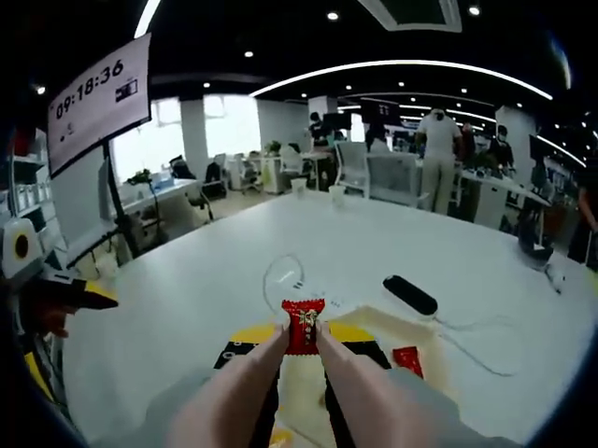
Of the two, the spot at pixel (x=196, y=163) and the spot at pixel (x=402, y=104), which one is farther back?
spot at pixel (x=402, y=104)
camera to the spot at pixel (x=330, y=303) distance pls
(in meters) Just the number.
0.32
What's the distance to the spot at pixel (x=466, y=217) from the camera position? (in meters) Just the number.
1.95
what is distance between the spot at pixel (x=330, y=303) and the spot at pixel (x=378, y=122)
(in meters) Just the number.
2.43
